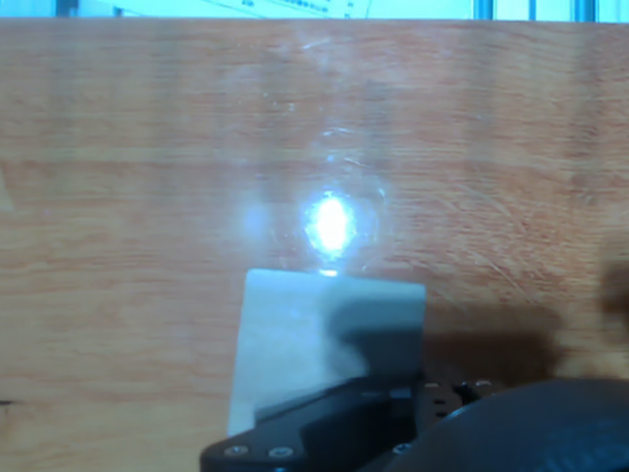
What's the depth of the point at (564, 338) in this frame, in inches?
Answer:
The point at (564, 338) sits about 9.8 in away.
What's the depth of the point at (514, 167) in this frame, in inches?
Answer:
The point at (514, 167) sits about 10.0 in away.
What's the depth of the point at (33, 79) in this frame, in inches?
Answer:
The point at (33, 79) sits about 10.4 in away.
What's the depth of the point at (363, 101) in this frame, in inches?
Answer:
The point at (363, 101) sits about 10.2 in away.
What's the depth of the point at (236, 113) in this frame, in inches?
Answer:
The point at (236, 113) sits about 10.2 in away.
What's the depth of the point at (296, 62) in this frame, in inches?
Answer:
The point at (296, 62) sits about 10.2 in away.
